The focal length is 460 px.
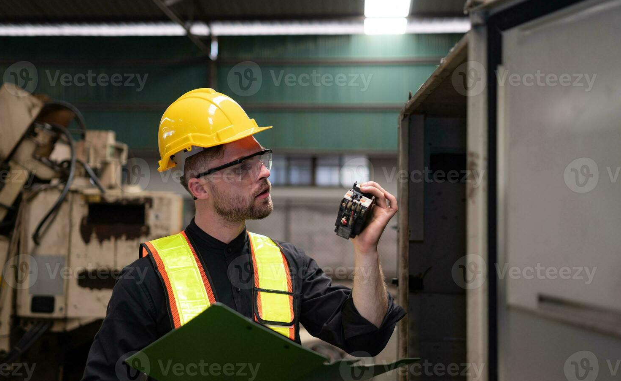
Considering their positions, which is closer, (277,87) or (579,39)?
(579,39)

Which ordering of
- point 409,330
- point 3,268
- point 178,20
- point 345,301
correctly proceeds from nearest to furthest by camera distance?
point 345,301 → point 409,330 → point 3,268 → point 178,20

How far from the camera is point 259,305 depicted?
68.9 inches

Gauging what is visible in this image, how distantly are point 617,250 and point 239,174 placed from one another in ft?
4.24

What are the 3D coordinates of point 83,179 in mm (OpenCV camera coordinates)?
(-2054, -103, 4167)

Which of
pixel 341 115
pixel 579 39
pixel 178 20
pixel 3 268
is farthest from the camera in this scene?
pixel 341 115

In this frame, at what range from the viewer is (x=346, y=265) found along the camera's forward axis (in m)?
8.52

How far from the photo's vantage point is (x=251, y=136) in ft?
6.51

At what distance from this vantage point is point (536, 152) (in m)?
1.15

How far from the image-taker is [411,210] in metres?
2.40

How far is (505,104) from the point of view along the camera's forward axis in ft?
4.01

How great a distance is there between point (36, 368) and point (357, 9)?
7.50m

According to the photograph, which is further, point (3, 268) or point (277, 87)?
point (277, 87)

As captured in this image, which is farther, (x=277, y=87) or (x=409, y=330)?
(x=277, y=87)

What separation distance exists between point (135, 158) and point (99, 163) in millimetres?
5175

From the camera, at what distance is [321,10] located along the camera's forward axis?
875 centimetres

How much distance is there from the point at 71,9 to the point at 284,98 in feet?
14.4

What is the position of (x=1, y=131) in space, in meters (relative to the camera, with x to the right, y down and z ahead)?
(-2.56, -0.49, 3.79)

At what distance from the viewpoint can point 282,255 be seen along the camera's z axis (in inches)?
77.2

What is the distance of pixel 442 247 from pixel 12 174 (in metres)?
3.46

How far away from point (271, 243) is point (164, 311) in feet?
1.79

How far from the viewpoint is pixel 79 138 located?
30.1ft

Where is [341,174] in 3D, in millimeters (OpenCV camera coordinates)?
(604, -326, 9217)
